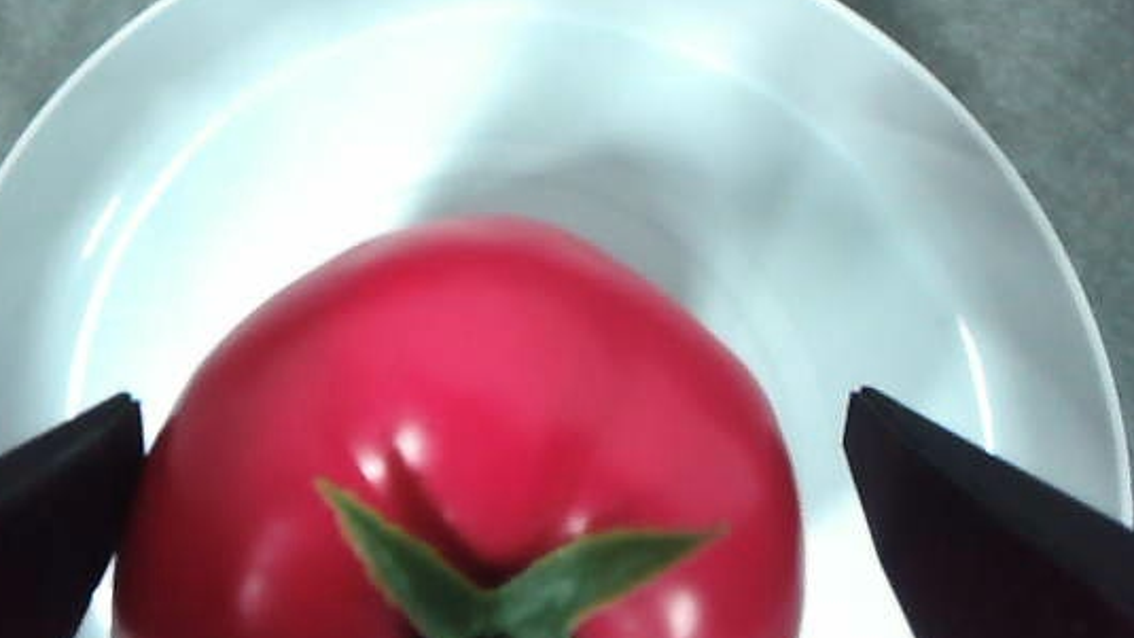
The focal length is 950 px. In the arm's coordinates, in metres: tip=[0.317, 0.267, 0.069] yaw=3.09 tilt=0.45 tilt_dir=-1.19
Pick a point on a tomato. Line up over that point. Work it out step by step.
Tomato: pixel (507, 397)
Where the gripper would land: (501, 421)
Gap right in the image ≈ 0.007 m
Gap up in the image ≈ 0.008 m
Image right, in the arm's axes = (cos(yaw), sin(yaw)) = (cos(3.09), sin(3.09)) = (-0.999, 0.052)
Image up, in the arm's axes = (-sin(yaw), cos(yaw)) = (-0.052, -0.999)
Move = gap right × image right + gap up × image up = 0.007 × (-0.999, 0.052) + 0.008 × (-0.052, -0.999) = (-0.007, -0.008) m
Target = tip + move = (0.317, 0.267) + (-0.007, -0.008) = (0.310, 0.259) m
Distance to move = √((-0.007)² + (-0.008)²) = 0.011 m
Lined up already (within 0.02 m)? 0.011 < 0.02, so yes
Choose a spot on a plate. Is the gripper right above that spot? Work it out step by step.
Plate: pixel (600, 73)
Where the gripper would land: (501, 421)
Gap right in the image ≈ 0.010 m
Gap up in the image ≈ 0.050 m
Image right, in the arm's axes = (cos(yaw), sin(yaw)) = (cos(3.09), sin(3.09)) = (-0.999, 0.052)
Image up, in the arm's axes = (-sin(yaw), cos(yaw)) = (-0.052, -0.999)
Move = gap right × image right + gap up × image up = 0.010 × (-0.999, 0.052) + 0.050 × (-0.052, -0.999) = (-0.013, -0.049) m
Target = tip + move = (0.317, 0.267) + (-0.013, -0.049) = (0.304, 0.218) m
Distance to move = √((-0.013)² + (-0.049)²) = 0.051 m
Lined up (within 0.02 m)? 0.051 ≥ 0.02, so no
